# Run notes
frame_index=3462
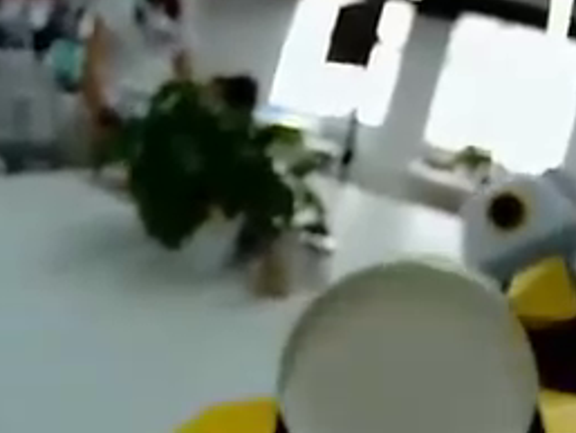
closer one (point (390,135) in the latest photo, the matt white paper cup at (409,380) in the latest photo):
The matt white paper cup at (409,380) in the latest photo
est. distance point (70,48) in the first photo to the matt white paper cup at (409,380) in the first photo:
4.38 m
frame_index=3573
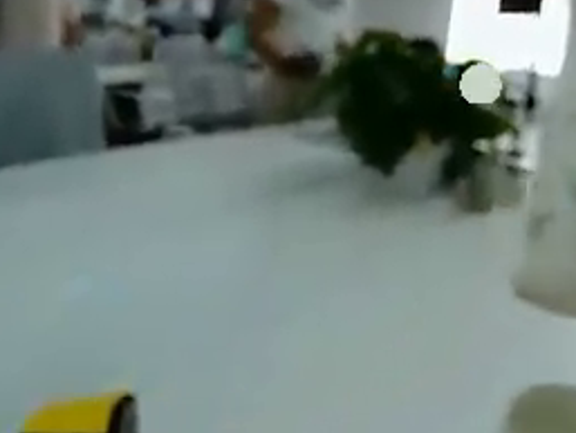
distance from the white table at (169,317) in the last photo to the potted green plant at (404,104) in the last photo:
0.52 m
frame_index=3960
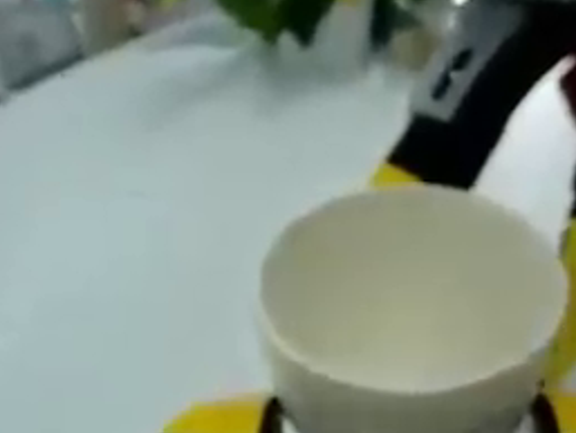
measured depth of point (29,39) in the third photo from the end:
4.23 m
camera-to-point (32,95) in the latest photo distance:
0.81 m
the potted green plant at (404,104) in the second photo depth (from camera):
0.77 m
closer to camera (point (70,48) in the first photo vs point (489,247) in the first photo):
Point (489,247) in the first photo
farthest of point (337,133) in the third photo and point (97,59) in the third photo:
Point (97,59) in the third photo
